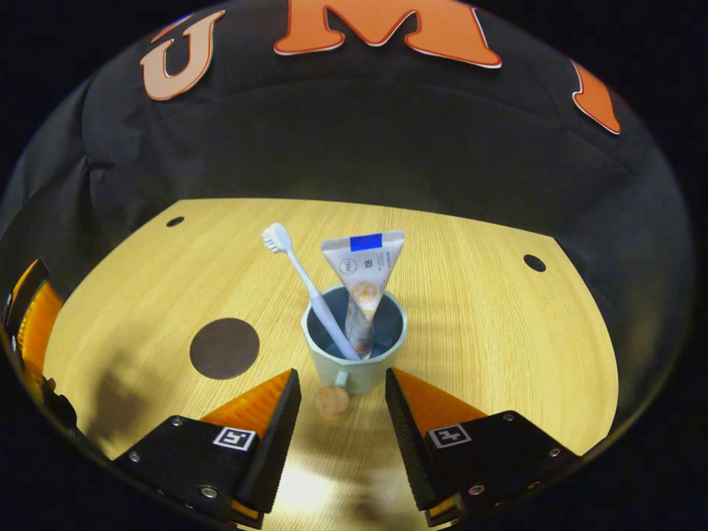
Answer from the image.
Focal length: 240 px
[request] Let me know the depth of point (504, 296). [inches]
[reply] 11.8 in.
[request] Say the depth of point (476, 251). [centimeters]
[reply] 38.3 cm.
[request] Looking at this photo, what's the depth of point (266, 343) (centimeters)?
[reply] 23.4 cm.
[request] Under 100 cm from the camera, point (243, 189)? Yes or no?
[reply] Yes.
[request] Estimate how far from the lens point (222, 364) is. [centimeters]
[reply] 20.6 cm.
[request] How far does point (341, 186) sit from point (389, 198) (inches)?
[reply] 4.1 in.
